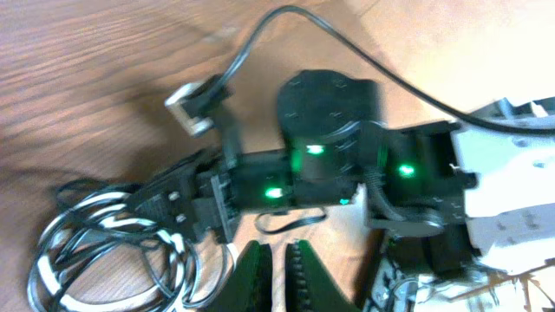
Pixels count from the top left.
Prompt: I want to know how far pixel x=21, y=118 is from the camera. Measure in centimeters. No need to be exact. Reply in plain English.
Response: Close to 26 cm.

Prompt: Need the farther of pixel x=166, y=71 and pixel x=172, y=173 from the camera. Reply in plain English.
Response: The farther one is pixel x=166, y=71.

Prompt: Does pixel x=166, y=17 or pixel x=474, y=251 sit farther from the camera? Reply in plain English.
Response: Pixel x=166, y=17 is the farther one.

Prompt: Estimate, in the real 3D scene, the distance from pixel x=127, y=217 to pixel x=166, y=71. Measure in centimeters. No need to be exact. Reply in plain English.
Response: Somewhere around 20 cm.

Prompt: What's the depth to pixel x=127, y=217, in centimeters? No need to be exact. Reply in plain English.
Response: About 25 cm from the camera.

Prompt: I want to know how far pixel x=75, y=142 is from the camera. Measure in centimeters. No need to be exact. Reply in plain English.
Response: About 28 cm from the camera.

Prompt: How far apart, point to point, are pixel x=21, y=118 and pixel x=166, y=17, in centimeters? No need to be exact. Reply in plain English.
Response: 23 cm

